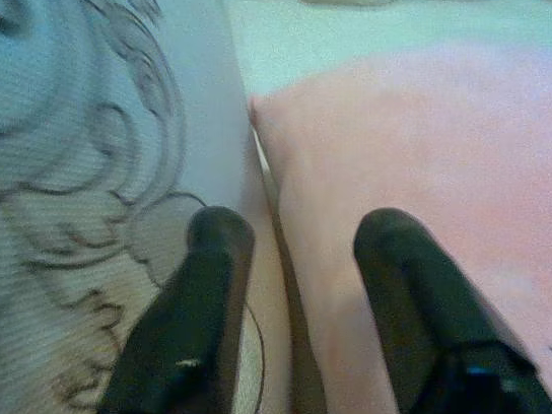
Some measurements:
Q: distance between the spot at pixel column 14, row 284 and the spot at pixel column 491, row 240?
1: 1 in 2: 6 in 3: 3 in 4: 12 in
=> 2: 6 in
How far away does the spot at pixel column 49, row 292 sit from the point where this was shot?
1: 3 in 2: 2 in 3: 6 in
=> 1: 3 in
distance from camera to the spot at pixel column 470, row 219?
1: 6 in 2: 3 in 3: 11 in
=> 1: 6 in
Give the depth of the spot at pixel column 121, row 187 relative to the camera.
1: 4 in 2: 7 in 3: 12 in 4: 20 in
=> 1: 4 in
How far is the spot at pixel column 121, row 187 from the spot at pixel column 470, row 219?
1: 5 in 2: 3 in 3: 16 in 4: 9 in
=> 1: 5 in
Tell me the distance from the camera to the spot at pixel column 480, row 231.
1: 3 in 2: 2 in 3: 4 in 4: 6 in
=> 4: 6 in
What distance separates the spot at pixel column 49, row 292 from the spot at pixel column 480, row 231?
1: 2 in 2: 5 in
=> 2: 5 in
